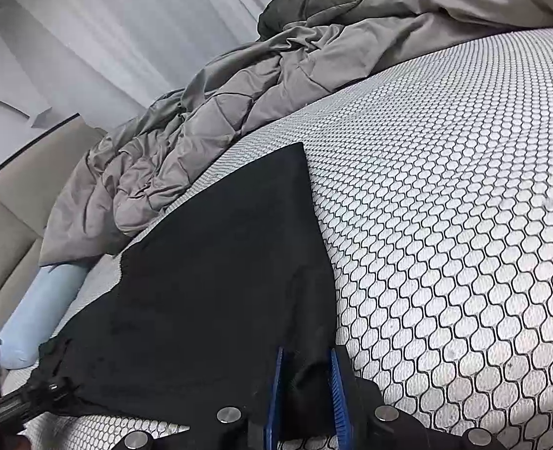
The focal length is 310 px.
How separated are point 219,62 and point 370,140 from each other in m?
0.665

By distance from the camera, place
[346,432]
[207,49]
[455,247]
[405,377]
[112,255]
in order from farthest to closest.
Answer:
1. [207,49]
2. [112,255]
3. [455,247]
4. [405,377]
5. [346,432]

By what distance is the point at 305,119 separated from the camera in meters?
0.523

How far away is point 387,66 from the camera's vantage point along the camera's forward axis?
51.5cm

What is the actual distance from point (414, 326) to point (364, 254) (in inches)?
2.34

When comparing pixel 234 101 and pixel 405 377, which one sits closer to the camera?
pixel 405 377

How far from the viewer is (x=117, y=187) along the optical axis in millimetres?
873

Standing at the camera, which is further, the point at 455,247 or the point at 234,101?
the point at 234,101

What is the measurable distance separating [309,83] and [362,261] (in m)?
0.549

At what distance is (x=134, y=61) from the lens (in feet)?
5.329

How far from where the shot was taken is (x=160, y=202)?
2.466 ft

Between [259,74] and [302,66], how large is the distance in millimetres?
139

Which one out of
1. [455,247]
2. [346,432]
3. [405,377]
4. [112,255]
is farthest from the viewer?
[112,255]

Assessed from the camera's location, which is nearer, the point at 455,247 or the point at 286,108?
the point at 455,247

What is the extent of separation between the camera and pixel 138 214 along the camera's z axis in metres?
0.754

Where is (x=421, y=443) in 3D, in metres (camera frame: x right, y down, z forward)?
(0.035, 0.051, 0.053)

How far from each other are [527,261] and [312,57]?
0.631 m

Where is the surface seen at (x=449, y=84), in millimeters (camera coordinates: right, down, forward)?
(190, -172, 289)

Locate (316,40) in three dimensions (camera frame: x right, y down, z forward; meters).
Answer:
(0.080, -0.438, 0.622)

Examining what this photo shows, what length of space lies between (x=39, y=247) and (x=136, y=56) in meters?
1.252

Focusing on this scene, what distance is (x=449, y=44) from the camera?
0.437 m

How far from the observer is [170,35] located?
60.56 inches

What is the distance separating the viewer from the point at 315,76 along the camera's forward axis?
23.42 inches
